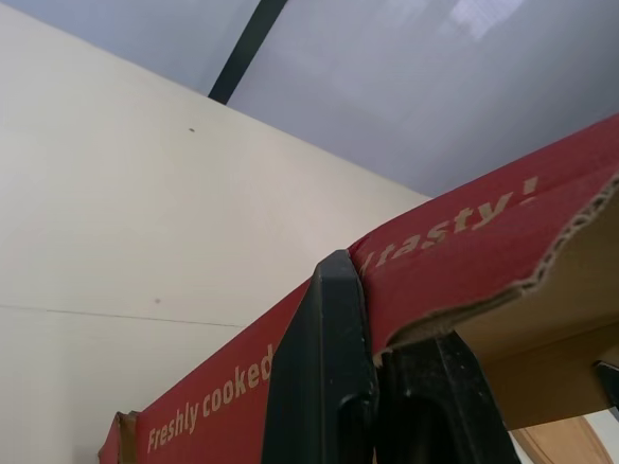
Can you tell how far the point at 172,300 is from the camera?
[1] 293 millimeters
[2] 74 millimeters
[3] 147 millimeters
1
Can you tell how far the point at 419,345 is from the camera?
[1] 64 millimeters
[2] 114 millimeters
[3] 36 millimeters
1
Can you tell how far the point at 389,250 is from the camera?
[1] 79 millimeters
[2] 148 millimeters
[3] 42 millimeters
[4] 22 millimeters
1
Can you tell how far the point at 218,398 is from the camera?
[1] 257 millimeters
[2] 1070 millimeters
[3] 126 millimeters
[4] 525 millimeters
3
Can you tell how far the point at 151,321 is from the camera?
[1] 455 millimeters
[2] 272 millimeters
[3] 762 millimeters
2
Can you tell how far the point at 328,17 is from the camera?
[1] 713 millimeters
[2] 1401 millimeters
1
